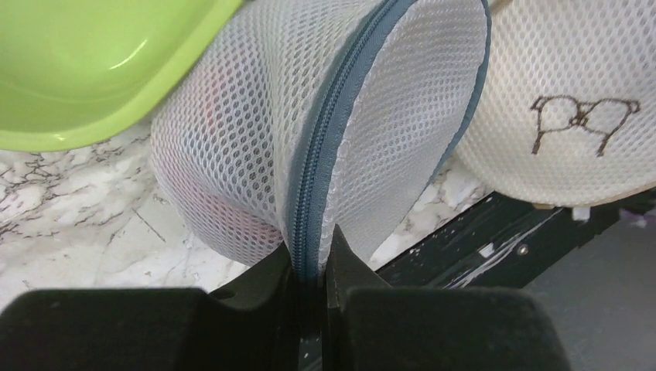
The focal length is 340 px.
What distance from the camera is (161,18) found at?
0.663ft

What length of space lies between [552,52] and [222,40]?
17.7cm

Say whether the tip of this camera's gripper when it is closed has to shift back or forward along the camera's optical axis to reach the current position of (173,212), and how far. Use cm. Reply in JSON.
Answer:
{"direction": "forward", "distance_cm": 8.7}

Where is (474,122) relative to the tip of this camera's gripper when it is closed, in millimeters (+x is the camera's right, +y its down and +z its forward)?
(101, -62, 69)

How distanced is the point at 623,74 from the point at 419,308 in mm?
224

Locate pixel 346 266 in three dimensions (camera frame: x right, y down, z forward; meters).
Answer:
(0.004, 0.021, 0.093)

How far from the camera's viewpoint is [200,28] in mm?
144

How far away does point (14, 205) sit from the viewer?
20.6 centimetres

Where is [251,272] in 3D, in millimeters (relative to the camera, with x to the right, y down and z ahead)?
(-22, 22, 90)

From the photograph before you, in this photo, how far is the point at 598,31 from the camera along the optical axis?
0.175 meters

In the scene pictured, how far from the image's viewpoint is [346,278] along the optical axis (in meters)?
0.084

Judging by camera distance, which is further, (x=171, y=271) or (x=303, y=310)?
(x=171, y=271)

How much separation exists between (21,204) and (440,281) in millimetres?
334

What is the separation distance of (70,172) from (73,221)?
0.033 m

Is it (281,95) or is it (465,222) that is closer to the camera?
(281,95)

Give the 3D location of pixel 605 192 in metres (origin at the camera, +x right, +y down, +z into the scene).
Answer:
(0.184, 0.002, 0.223)

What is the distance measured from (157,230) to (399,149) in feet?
0.596

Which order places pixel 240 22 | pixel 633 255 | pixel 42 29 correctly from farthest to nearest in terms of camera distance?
pixel 633 255, pixel 42 29, pixel 240 22

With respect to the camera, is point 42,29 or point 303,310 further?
point 42,29

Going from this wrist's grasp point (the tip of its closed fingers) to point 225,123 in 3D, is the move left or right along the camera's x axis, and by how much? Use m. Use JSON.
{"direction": "left", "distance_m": 0.032}

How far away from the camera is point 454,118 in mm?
177

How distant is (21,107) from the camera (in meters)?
0.160

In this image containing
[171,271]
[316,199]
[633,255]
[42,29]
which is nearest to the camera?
[316,199]

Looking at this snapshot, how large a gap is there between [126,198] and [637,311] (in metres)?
0.608

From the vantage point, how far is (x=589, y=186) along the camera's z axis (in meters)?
0.223

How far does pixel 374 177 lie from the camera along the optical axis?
148 millimetres

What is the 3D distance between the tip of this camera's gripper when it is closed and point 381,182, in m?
0.038
